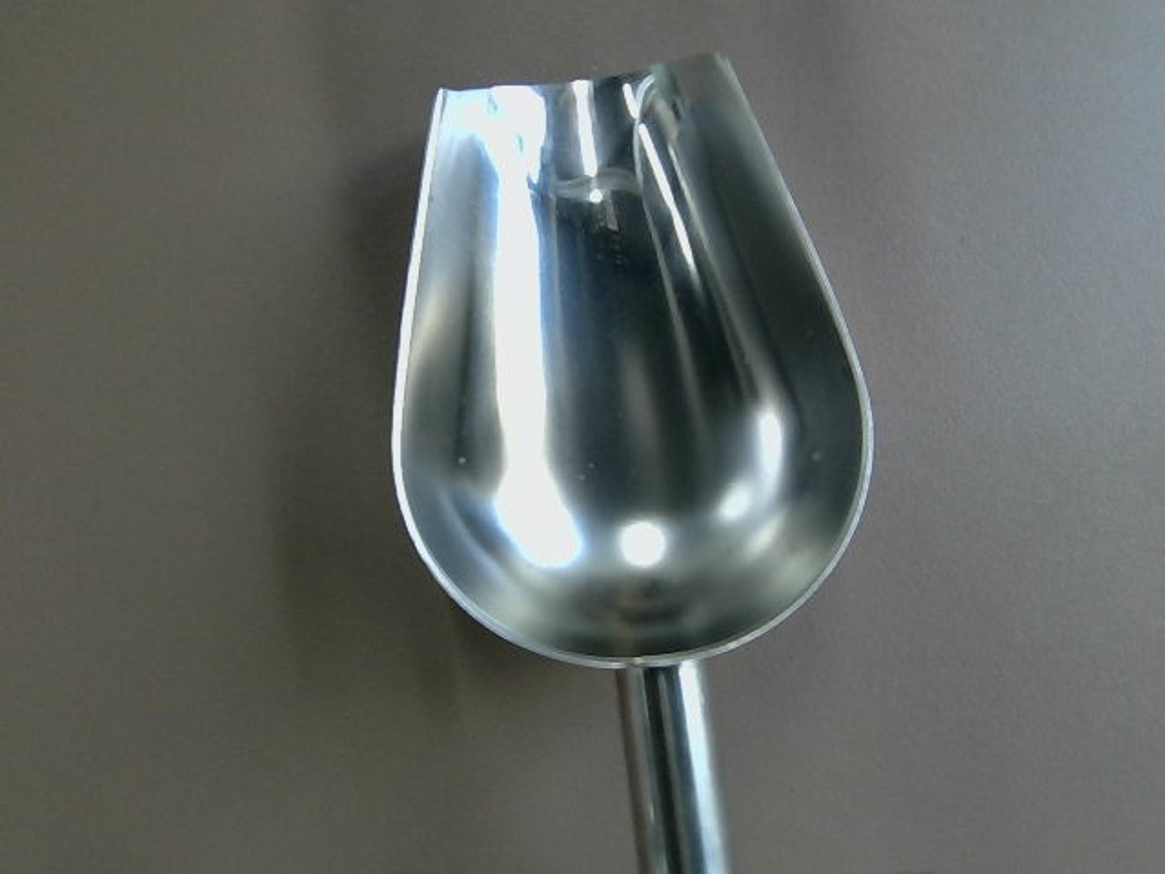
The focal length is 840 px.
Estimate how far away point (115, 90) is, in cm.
22.2
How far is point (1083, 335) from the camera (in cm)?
20.8
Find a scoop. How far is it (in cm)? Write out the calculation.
Position in the image: (678, 505)
Edges: (401, 504), (871, 443)
Apparent span = √((871 − 401)² + (504 − 443)²) = 474 px
True span ≈ 9.4 cm
Depth = focal length × true span / apparent span = 840 × 9.4 / 474 = 16.7 cm
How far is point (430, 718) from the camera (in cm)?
20.7
